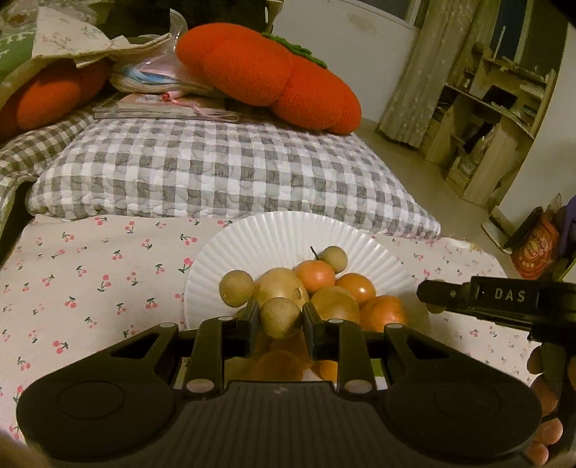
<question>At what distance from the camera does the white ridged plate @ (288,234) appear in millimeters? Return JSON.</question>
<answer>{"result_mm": 265}</answer>
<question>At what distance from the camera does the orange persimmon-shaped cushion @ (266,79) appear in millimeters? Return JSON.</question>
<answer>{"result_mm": 318}</answer>
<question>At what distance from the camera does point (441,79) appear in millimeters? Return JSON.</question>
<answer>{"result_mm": 1516}</answer>
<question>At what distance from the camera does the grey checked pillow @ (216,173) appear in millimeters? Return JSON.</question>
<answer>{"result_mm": 291}</answer>
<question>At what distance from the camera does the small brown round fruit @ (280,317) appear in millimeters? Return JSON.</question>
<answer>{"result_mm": 138}</answer>
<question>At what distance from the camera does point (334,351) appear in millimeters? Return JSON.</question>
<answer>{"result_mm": 102}</answer>
